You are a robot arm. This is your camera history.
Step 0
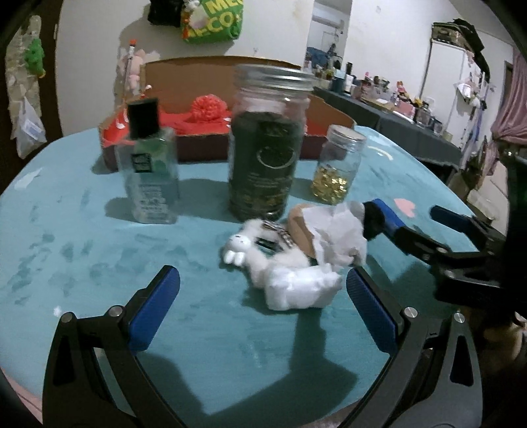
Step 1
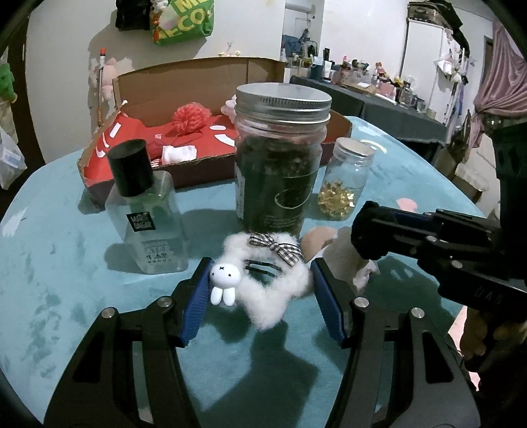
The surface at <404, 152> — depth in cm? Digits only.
39.6
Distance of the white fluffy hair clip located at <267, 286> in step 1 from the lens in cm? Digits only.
10.4
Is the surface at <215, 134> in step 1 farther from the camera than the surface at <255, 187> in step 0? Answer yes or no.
Yes.
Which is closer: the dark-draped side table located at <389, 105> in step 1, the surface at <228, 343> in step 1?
surface at <228, 343> in step 1
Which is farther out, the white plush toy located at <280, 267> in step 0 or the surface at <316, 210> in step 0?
surface at <316, 210> in step 0
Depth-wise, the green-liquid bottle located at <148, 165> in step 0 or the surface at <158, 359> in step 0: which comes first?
surface at <158, 359> in step 0
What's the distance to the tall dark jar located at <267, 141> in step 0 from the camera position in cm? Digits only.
13.1
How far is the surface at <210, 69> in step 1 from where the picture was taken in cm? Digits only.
34.0
